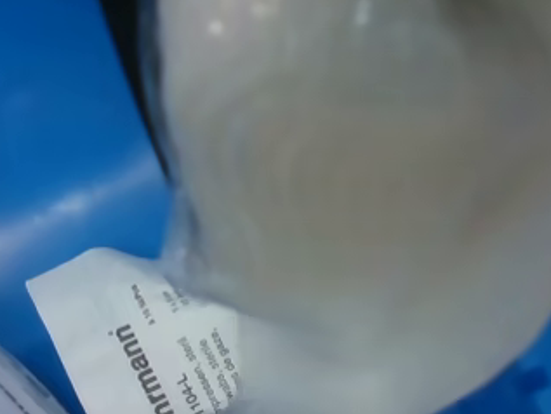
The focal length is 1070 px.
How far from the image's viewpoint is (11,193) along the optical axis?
32.0 centimetres

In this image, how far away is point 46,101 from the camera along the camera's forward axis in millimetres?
333

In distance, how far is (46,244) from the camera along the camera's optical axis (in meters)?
0.315

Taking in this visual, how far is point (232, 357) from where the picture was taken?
0.910 feet

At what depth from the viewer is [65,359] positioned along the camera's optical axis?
27.5 centimetres

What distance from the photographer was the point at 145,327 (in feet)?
0.906

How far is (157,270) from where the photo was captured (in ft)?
0.946

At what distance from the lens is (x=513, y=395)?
0.220m

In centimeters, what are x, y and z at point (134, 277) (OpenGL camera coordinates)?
(-3.7, -1.9, -28.3)

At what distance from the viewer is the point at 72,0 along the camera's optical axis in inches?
13.64
